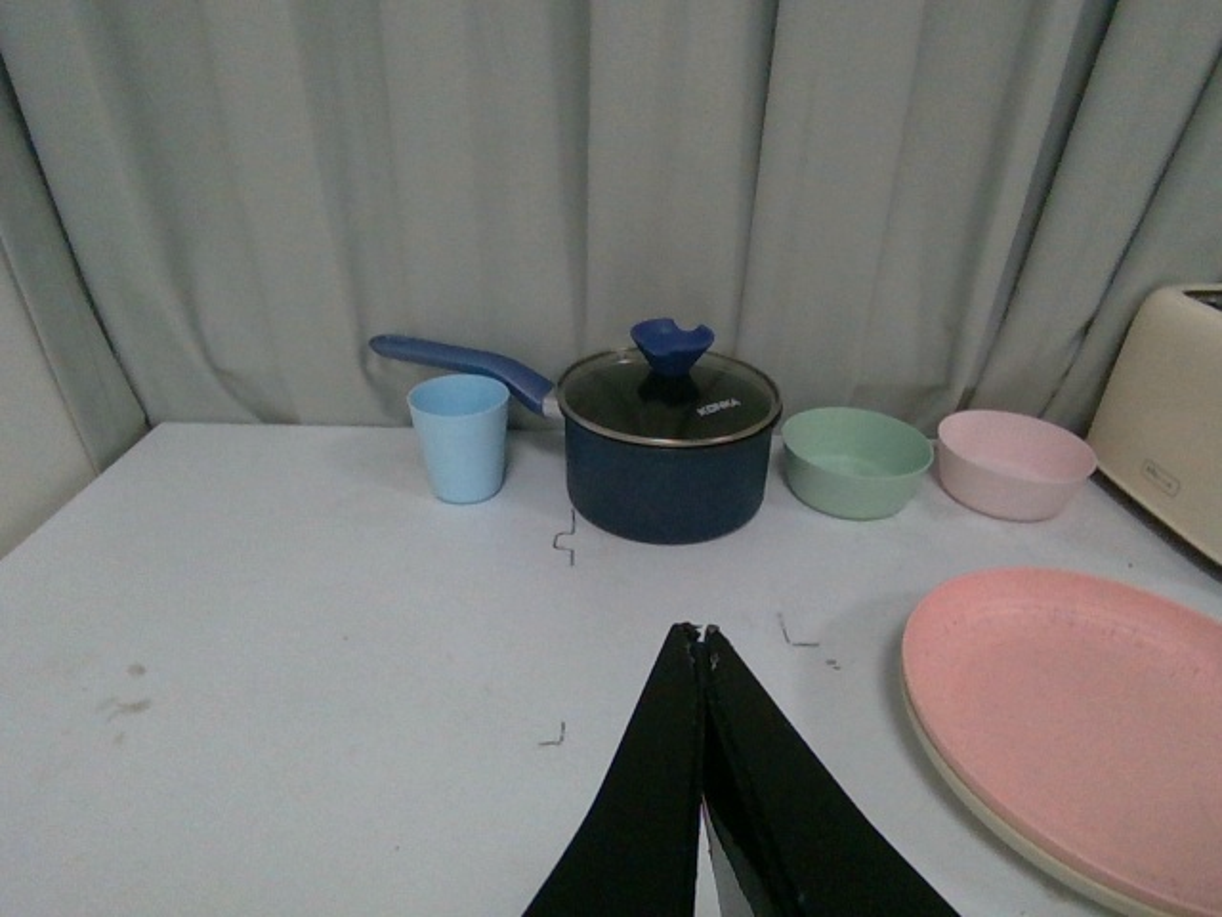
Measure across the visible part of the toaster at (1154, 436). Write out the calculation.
Actual size ≈ 17.5 cm
Edge pixels: (1154, 293), (1154, 514)
Size in the image = 514 - 293 = 221 px
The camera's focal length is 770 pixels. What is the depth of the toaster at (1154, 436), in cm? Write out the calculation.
Depth = focal length * actual size / size in the image = 770 * 17.5 / 221 = 61.0 cm
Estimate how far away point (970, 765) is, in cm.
35.3
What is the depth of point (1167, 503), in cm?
57.8
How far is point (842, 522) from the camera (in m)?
0.598
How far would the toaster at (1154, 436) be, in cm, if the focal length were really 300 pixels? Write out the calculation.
Depth = focal length * actual size / size in the image = 300 * 17.5 / 221 = 23.8 cm
